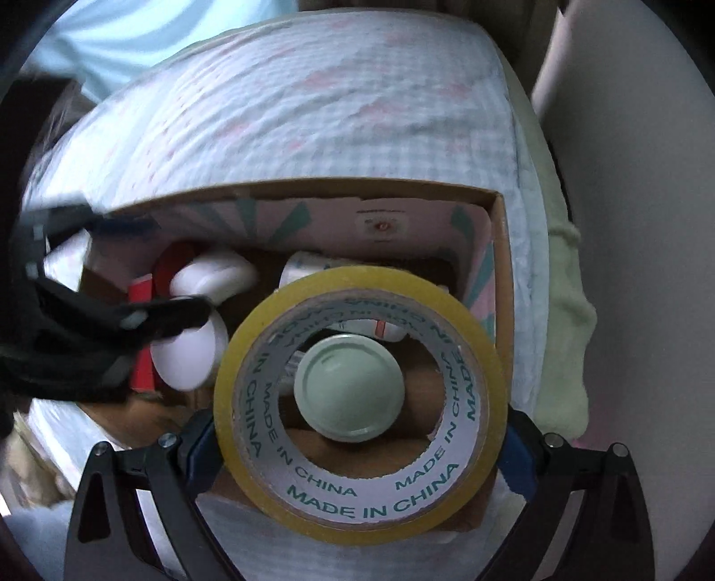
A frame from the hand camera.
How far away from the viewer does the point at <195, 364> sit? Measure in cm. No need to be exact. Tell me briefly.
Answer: Maybe 16 cm.
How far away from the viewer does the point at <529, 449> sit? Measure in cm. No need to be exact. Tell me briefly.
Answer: Maybe 6 cm.
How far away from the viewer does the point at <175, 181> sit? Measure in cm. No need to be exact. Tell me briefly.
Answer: Maybe 25 cm.
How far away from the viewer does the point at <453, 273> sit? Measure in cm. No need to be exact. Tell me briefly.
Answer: Maybe 19 cm.
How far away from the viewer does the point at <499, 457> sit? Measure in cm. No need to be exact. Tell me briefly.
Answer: Maybe 8 cm.
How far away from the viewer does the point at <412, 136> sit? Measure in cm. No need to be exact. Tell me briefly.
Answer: Maybe 22 cm.
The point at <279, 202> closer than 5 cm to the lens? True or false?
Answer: false
